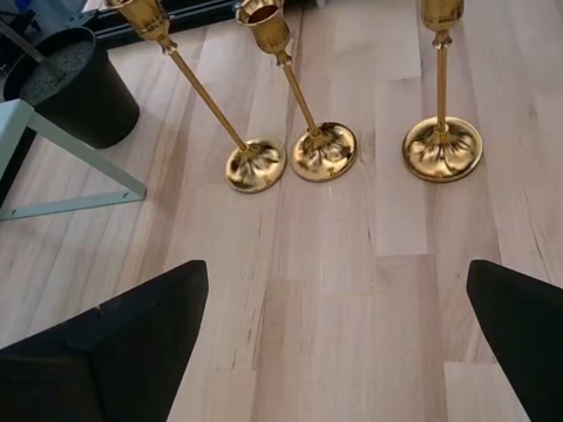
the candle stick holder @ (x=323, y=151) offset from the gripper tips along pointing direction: 259 millimetres.
